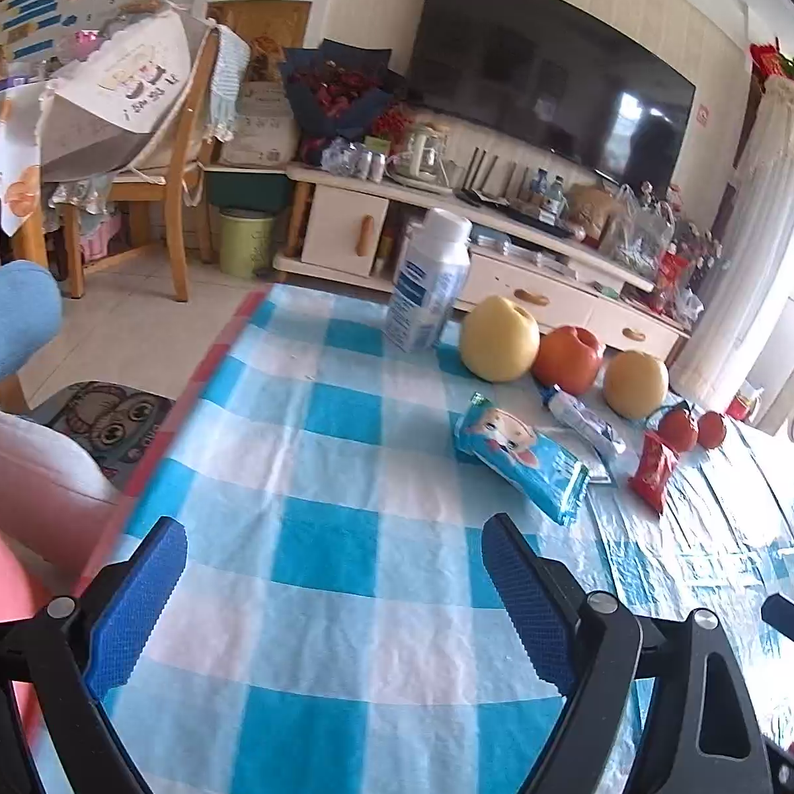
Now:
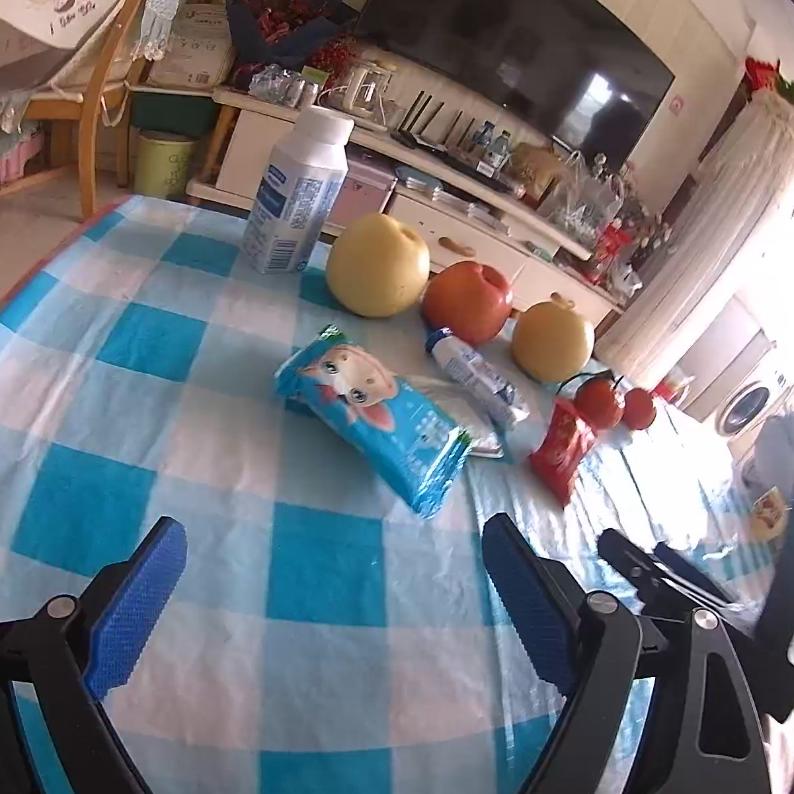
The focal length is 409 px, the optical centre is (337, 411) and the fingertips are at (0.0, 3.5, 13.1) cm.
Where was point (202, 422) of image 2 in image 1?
[401, 473]
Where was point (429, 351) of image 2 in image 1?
[546, 405]
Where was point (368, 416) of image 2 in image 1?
[522, 459]
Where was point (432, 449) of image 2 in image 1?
[565, 479]
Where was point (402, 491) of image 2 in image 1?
[550, 511]
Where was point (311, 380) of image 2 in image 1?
[481, 437]
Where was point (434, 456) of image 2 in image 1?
[567, 484]
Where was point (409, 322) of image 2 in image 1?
[525, 383]
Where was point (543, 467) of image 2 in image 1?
[640, 487]
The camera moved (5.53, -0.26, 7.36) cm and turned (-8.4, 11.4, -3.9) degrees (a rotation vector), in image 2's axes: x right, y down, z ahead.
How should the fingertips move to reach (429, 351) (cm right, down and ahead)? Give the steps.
Match in image 1: (546, 405)
Lens distortion: too large to triangulate
Depth ≈ 29.6 cm
Right of the camera ≈ 6.8 cm
Down from the camera ≈ -4.5 cm
From the fingertips = (right, down, depth) − fingertips = (6.8, -4.5, 29.6) − (0.0, 3.5, 13.1) = (6.8, -8.0, 16.5) cm
Between the fingers? no
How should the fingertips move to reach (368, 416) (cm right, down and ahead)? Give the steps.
Match in image 1: (522, 459)
Lens distortion: too large to triangulate
Depth ≈ 20.4 cm
Right of the camera = (x − centre x) × depth ÷ focal length = (368 − 337) × 20.4 ÷ 409 = 1.5 cm
Down from the camera = (y − centre y) × depth ÷ focal length = (416 − 411) × 20.4 ÷ 409 = 0.2 cm
From the fingertips = (right, down, depth) − fingertips = (1.5, 0.2, 20.4) − (0.0, 3.5, 13.1) = (1.5, -3.3, 7.3) cm
Between the fingers? no
